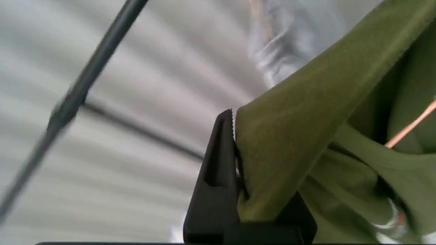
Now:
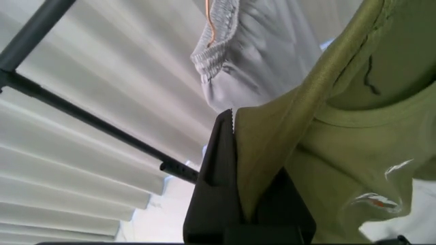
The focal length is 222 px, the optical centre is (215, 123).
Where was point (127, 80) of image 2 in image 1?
[168, 92]
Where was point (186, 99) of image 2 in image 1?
[224, 104]
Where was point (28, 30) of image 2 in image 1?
[96, 58]
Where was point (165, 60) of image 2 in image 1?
[201, 68]
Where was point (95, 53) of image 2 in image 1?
[139, 70]
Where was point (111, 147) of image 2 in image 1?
[158, 156]
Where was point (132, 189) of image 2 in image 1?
[180, 196]
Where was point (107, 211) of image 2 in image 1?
[159, 217]
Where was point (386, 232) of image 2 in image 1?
out of view
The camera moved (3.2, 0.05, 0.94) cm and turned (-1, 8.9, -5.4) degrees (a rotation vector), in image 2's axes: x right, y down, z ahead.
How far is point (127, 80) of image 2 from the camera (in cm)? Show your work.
In image 1: (168, 92)
Lens distortion: small
Corrected for the turn = (168, 92) rotated by (1, -8.9, 5.4) degrees = (134, 80)
Shift in x = 134 − 127 = 7 px, too small to triangulate
Estimated depth ≈ 103.0 cm
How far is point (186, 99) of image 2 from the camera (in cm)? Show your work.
In image 1: (224, 104)
Lens distortion: small
Corrected for the turn = (224, 104) rotated by (1, -8.9, 5.4) degrees = (191, 99)
Shift in x = 191 − 186 = 5 px, too small to triangulate
Estimated depth ≈ 121.9 cm
